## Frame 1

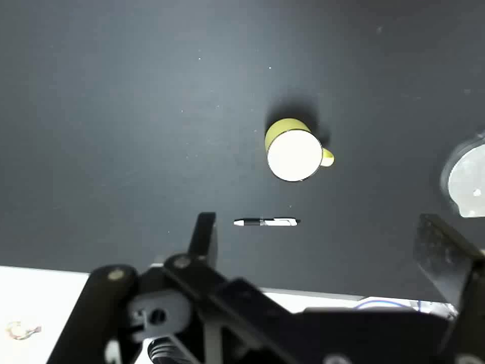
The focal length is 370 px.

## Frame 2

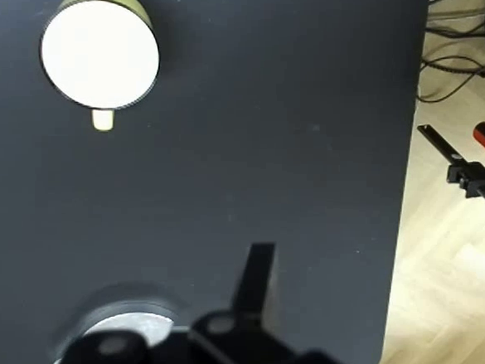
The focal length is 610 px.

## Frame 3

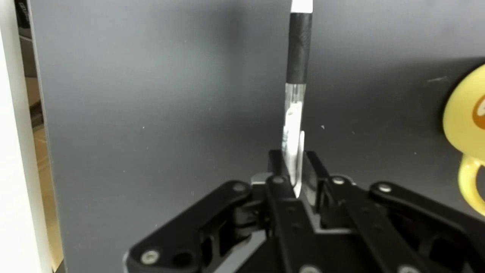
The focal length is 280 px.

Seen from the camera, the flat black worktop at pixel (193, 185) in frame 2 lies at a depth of 704 mm.
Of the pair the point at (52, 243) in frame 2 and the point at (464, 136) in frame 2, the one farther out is the point at (464, 136) in frame 2.
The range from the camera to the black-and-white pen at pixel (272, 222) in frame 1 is 771 mm.
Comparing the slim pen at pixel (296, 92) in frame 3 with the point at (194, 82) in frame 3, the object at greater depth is the point at (194, 82) in frame 3.
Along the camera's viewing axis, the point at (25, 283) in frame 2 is 738 mm out.
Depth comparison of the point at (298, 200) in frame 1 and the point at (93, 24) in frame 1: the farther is the point at (298, 200) in frame 1.
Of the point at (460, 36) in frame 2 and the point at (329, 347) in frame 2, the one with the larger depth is the point at (460, 36) in frame 2.
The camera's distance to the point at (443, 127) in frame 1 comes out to 709 mm.
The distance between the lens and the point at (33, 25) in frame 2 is 597 mm.
